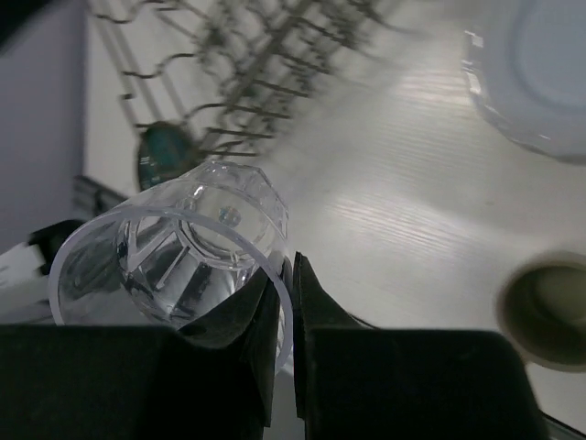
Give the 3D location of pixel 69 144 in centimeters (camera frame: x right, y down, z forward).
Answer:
(-45.0, -14.5, 69.4)

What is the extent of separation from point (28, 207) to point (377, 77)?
69.2cm

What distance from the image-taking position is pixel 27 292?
0.425 metres

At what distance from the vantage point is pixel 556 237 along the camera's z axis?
9.65 inches

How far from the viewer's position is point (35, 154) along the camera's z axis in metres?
0.656

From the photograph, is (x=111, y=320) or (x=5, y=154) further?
(x=5, y=154)

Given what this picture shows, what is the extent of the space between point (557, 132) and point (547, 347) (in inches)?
5.35

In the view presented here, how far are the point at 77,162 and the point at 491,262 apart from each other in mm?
754

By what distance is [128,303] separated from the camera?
0.525ft

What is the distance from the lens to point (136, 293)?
16.5cm

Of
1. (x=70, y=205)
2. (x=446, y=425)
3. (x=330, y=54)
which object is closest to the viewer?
(x=446, y=425)

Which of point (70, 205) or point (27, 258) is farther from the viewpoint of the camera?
point (70, 205)

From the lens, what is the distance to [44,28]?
2.008ft

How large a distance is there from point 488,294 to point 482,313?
0.016 metres

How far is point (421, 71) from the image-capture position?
28.8 cm

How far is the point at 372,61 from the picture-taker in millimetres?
313

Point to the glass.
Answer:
(173, 261)

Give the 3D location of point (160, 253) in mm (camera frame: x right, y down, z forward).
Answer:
(-67, 17, 173)
